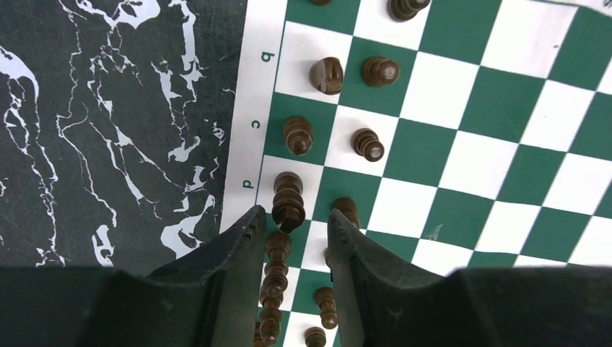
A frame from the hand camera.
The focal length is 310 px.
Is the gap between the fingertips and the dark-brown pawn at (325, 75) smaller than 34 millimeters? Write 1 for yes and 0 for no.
0
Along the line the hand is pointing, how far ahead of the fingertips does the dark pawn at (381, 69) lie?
5.2 centimeters.
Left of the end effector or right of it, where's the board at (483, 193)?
Right.
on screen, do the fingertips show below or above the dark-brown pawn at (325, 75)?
Below.
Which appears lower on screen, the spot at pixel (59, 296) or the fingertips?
The spot at pixel (59, 296).
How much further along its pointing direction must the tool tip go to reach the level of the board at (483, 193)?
3.6 centimeters.
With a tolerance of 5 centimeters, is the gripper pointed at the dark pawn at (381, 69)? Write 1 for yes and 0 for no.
0
